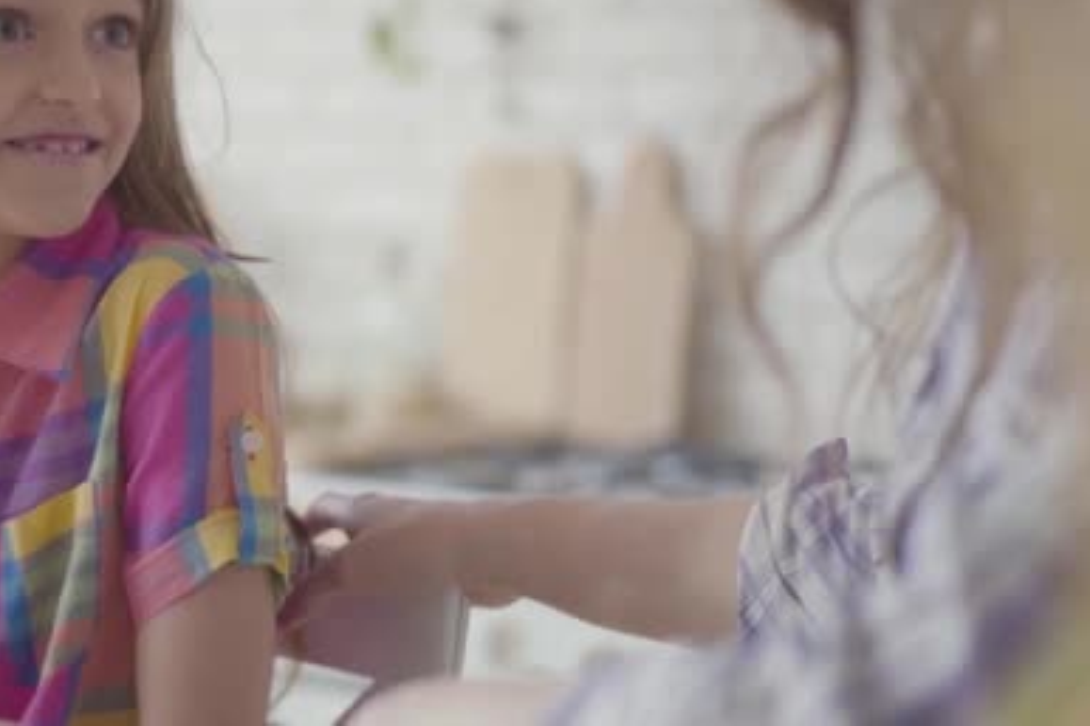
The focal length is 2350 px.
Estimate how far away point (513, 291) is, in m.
3.162
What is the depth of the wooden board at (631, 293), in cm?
306.8
